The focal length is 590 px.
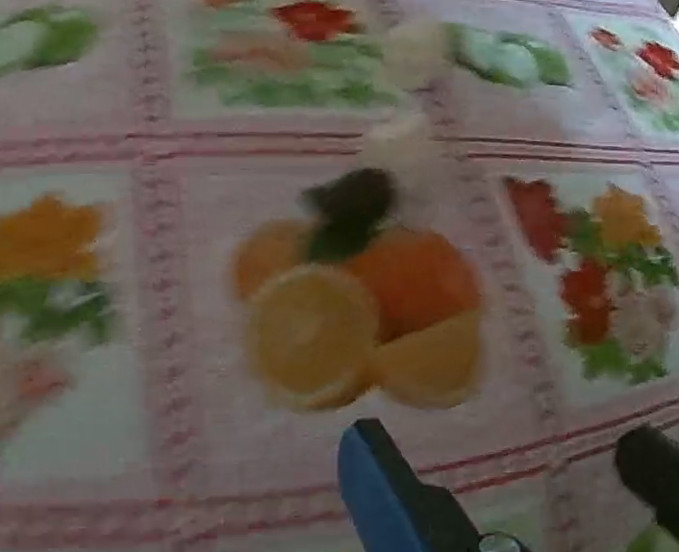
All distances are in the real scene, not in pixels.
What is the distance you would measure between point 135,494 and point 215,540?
0.081ft

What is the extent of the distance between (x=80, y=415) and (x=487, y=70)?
236 millimetres

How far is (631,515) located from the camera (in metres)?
0.185

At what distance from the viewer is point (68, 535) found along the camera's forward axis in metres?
0.130

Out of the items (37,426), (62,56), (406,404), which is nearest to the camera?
(37,426)

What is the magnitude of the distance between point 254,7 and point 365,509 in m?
0.222

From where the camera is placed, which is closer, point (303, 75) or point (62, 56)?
point (62, 56)

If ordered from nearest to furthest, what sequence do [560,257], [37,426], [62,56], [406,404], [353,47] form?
[37,426] < [406,404] < [62,56] < [560,257] < [353,47]

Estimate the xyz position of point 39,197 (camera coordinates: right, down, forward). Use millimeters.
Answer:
(-96, -26, 172)

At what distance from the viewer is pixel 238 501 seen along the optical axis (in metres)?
0.149

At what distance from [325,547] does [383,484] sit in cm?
6.6

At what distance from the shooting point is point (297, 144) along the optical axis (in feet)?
0.698

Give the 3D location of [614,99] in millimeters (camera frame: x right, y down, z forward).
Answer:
(160, -94, 297)

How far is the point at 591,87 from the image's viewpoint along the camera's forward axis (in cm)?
29.5

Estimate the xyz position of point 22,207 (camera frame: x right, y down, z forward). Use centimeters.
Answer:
(-10.0, -2.3, 16.8)

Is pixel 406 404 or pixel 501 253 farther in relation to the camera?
pixel 501 253

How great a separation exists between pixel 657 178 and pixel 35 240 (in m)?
0.288

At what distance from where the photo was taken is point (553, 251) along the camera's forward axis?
0.228 metres

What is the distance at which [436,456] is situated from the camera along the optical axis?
0.173 m

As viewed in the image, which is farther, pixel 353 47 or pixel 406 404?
pixel 353 47

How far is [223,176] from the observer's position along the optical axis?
7.73 inches

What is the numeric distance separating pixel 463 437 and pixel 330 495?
4.7 cm

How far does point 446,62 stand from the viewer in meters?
0.266
